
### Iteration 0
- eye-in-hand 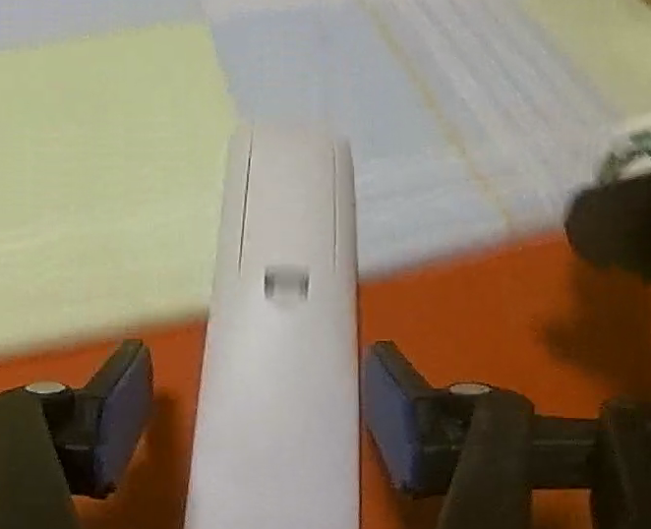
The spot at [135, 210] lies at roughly 22.0 centimeters from the camera.
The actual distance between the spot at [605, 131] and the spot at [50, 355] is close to 20.9 centimeters.
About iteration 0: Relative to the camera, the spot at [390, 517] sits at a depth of 16.5 centimeters.
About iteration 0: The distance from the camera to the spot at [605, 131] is 26.4 centimeters.

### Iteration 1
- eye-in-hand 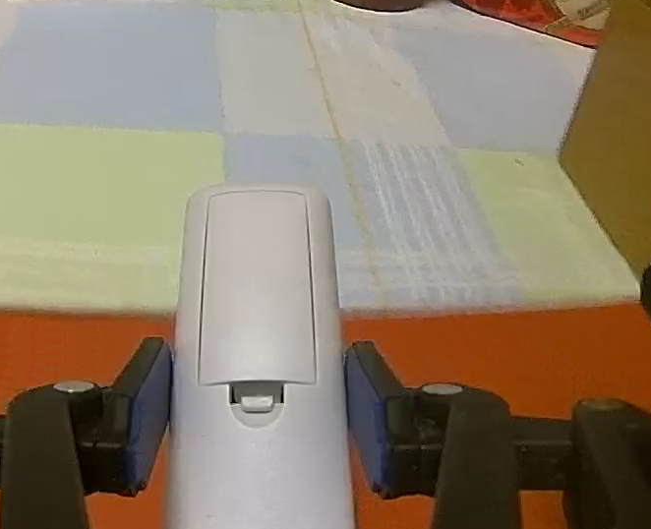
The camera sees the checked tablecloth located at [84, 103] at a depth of 41.8 centimeters.

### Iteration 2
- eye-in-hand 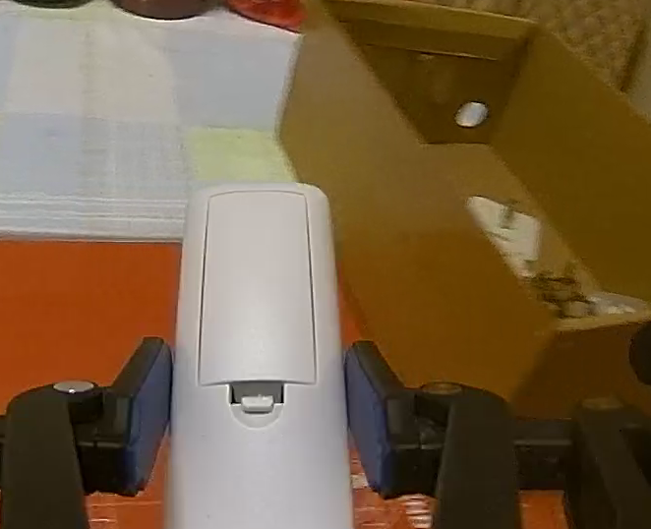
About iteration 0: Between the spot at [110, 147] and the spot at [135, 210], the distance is 3.1 centimeters.
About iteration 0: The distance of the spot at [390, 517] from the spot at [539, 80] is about 18.9 centimeters.
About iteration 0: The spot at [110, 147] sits 23.7 centimeters from the camera.
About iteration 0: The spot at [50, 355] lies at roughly 18.6 centimeters from the camera.
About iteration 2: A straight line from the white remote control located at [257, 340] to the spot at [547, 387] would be 20.1 centimeters long.
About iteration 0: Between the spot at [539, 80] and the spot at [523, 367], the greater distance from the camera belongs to the spot at [539, 80].
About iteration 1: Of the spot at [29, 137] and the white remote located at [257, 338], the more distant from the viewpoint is the spot at [29, 137].
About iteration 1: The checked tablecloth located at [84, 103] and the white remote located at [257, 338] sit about 32.0 centimeters from each other.
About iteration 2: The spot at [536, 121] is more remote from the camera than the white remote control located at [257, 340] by 45.1 centimeters.
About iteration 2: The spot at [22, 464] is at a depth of 8.1 centimeters.
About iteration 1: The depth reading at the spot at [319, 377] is 14.4 centimeters.
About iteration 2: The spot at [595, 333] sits 29.5 centimeters from the camera.
